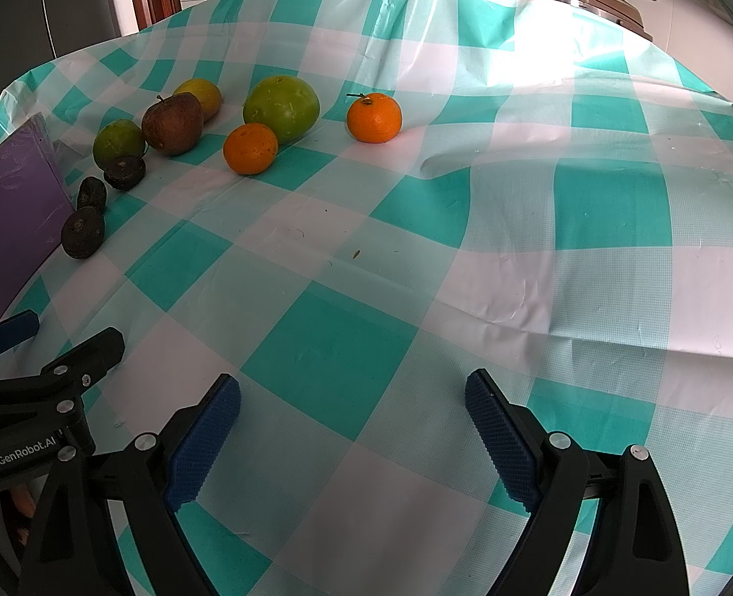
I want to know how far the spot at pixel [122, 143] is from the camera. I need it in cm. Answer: approximately 20.0 cm
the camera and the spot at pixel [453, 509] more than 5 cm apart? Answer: yes
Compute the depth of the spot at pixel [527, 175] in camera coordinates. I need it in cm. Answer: approximately 13.8 cm
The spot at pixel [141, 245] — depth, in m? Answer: approximately 0.169 m
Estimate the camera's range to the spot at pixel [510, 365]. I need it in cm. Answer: approximately 12.0 cm
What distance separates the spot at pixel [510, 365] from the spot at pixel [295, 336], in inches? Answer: approximately 3.6 in
